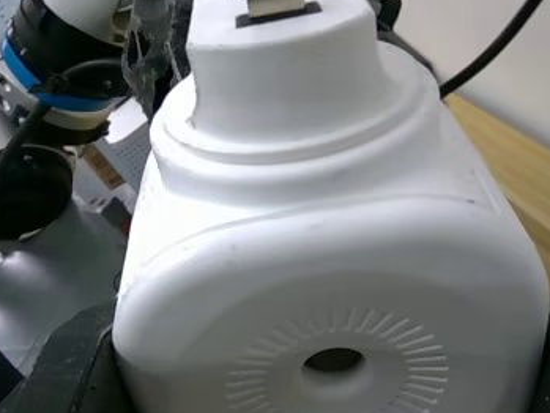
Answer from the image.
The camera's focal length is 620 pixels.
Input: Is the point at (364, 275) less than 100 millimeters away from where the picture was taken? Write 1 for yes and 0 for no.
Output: 1
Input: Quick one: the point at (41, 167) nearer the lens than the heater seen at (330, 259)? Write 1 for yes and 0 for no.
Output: 0
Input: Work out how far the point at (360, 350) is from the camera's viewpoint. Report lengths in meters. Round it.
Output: Roughly 0.08 meters from the viewpoint.
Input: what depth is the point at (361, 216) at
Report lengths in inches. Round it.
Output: 3 inches.
